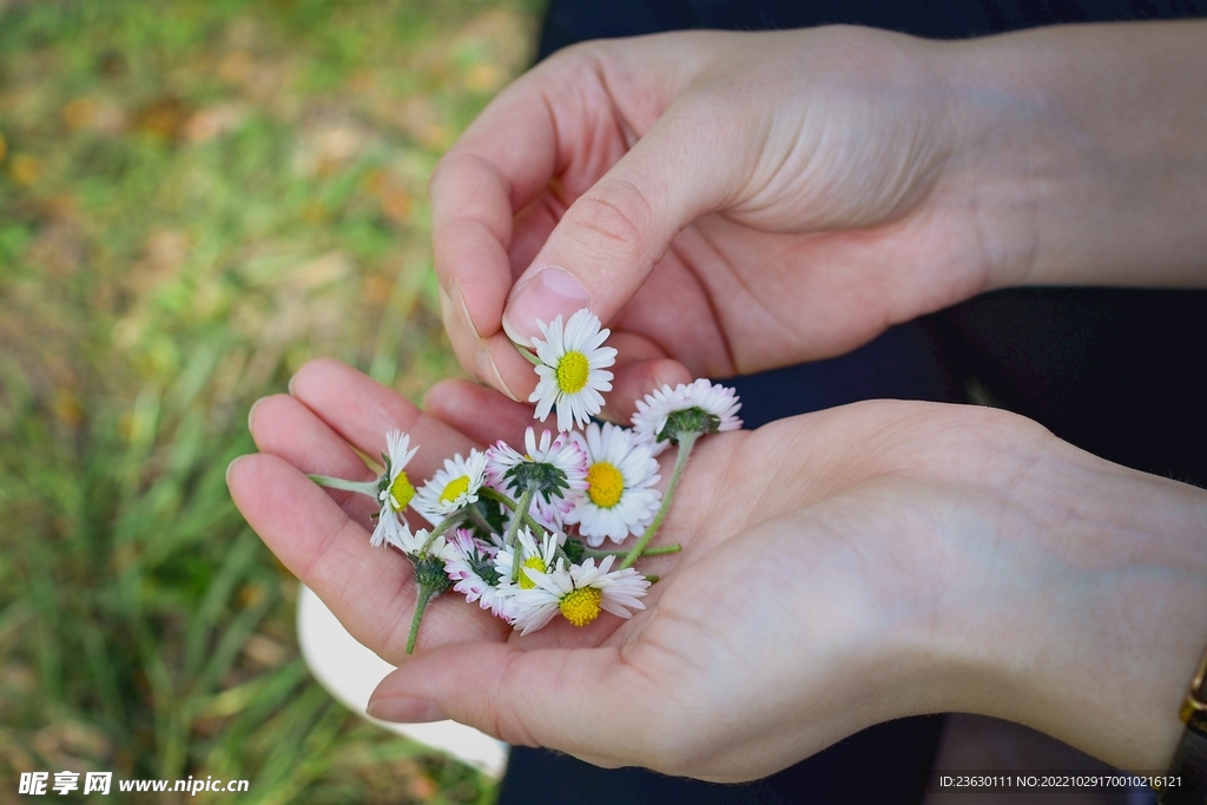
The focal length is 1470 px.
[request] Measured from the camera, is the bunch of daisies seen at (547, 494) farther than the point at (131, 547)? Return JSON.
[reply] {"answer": false}
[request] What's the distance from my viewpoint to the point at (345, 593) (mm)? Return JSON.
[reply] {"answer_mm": 292}
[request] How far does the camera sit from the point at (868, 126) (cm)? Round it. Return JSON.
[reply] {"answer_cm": 33}
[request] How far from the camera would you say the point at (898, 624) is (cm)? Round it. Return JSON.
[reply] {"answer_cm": 26}
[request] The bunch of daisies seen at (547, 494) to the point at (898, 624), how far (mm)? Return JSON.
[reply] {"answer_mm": 80}
